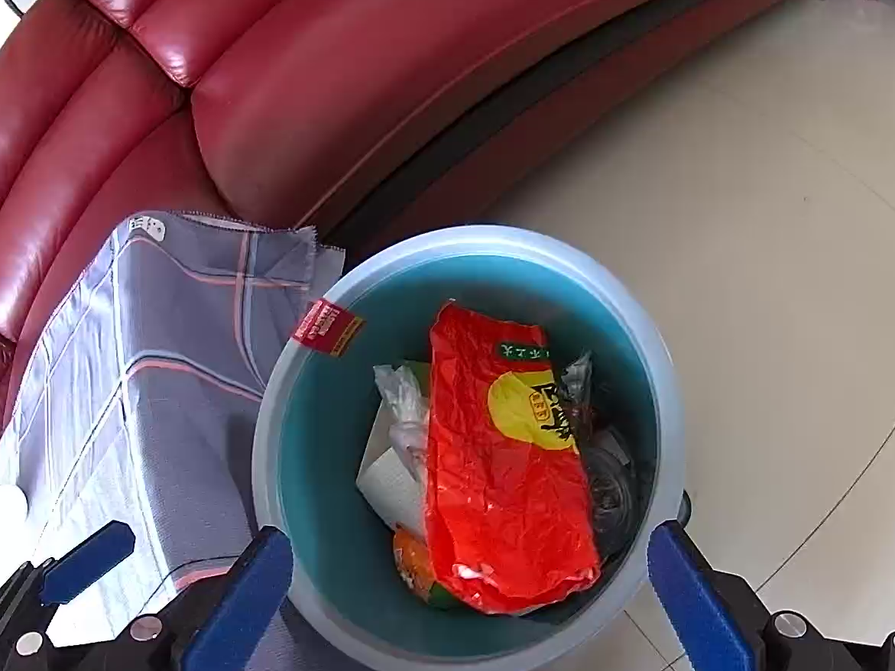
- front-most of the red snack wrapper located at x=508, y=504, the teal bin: the red snack wrapper
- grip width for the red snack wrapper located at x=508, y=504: 0.074 meters
